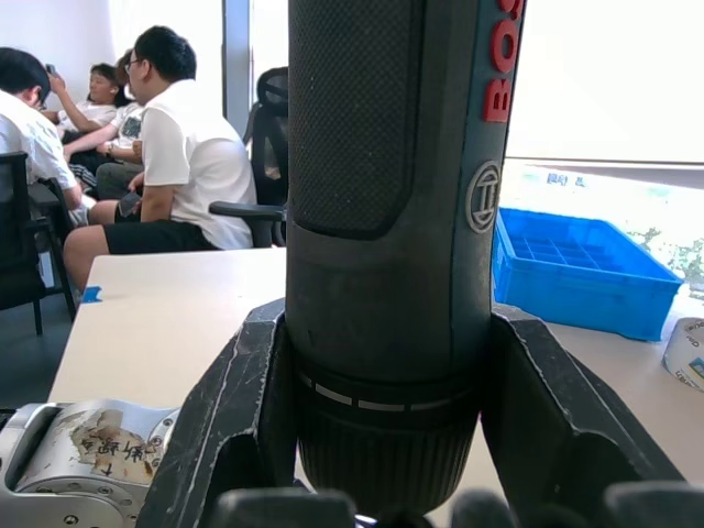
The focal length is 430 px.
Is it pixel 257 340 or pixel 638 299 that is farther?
pixel 638 299

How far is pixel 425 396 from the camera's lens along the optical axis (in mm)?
72

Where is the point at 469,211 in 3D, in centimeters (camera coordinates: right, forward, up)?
(1.7, 6.4, 0.7)

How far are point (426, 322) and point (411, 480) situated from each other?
3.3 cm

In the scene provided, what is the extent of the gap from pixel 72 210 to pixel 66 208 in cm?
9.8

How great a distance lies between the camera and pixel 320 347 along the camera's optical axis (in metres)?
0.072

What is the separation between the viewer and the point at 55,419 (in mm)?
197

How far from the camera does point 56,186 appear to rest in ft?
4.465

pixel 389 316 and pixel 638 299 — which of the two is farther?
pixel 638 299

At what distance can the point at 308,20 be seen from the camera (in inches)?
2.37

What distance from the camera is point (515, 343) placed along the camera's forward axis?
2.80 inches

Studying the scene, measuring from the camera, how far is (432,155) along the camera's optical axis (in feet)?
0.197

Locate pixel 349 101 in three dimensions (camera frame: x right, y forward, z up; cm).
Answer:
(0.0, 6.0, 2.2)

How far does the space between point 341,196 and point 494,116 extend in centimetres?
2.5

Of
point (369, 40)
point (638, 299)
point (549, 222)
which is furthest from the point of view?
point (549, 222)

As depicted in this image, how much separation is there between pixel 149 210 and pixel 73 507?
1277 millimetres

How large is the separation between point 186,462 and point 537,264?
511mm

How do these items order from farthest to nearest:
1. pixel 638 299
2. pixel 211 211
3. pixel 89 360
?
pixel 211 211, pixel 638 299, pixel 89 360

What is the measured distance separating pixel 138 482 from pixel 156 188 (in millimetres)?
1262

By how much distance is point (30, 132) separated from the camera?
133.4cm

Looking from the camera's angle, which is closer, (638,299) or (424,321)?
(424,321)

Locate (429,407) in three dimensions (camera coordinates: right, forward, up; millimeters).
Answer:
(13, 73, -25)

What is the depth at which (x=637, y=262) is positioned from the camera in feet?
1.956
